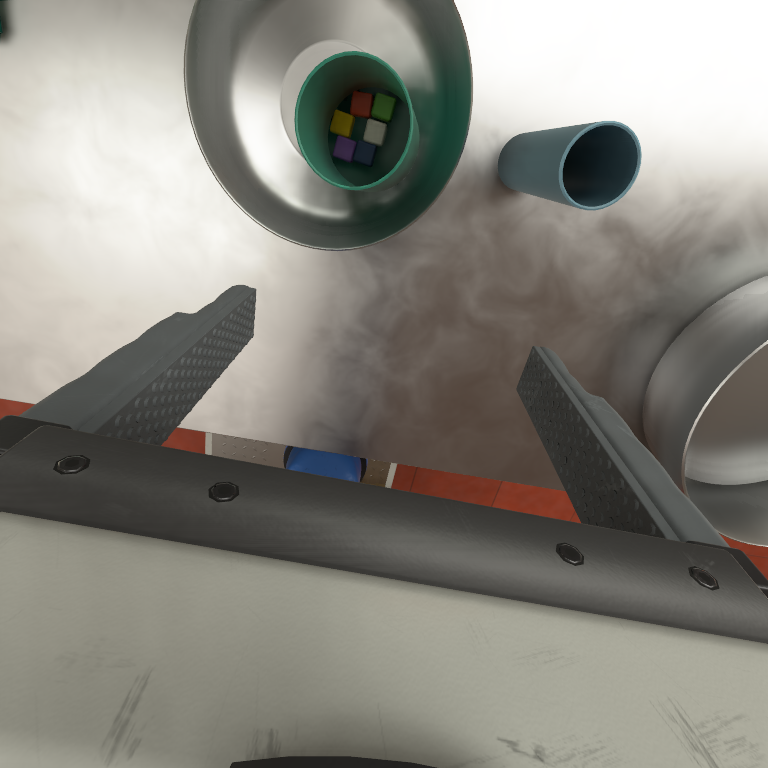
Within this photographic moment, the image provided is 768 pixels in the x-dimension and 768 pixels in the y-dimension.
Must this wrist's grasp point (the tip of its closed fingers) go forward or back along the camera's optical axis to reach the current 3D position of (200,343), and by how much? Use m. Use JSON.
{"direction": "back", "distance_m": 0.063}

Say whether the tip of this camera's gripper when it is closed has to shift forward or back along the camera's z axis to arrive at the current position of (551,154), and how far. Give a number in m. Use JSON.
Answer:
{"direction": "forward", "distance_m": 0.046}

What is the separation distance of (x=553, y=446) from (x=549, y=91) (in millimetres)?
322

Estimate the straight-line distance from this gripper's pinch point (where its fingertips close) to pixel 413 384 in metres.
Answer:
0.267

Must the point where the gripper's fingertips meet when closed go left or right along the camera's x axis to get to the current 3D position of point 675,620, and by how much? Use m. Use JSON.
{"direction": "right", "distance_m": 0.040}

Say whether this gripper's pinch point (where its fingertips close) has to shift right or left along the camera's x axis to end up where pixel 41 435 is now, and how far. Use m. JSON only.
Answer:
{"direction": "left", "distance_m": 0.061}

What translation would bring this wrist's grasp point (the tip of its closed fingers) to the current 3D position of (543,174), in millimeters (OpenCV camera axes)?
(93, -106, 58)

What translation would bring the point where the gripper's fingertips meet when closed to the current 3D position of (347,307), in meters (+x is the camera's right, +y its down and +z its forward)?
(-0.040, -0.055, 0.225)

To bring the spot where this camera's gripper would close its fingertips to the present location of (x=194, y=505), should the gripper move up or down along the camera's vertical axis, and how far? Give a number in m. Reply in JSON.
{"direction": "down", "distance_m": 0.039}

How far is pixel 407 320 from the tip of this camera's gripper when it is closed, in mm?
236

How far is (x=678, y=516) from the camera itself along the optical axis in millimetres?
107

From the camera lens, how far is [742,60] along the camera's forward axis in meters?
0.339

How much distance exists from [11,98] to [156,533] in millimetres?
468

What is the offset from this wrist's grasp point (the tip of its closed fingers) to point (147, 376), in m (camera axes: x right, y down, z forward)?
(-0.067, 0.018, -0.090)

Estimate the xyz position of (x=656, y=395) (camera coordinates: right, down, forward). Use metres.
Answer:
(0.278, 0.012, 0.449)

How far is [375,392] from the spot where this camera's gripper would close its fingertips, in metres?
0.271

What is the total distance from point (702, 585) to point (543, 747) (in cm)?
4.6

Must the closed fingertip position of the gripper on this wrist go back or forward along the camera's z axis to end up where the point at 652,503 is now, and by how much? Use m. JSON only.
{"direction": "back", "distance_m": 0.095}

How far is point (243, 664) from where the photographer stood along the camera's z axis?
0.159 ft

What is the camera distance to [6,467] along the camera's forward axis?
0.067 meters
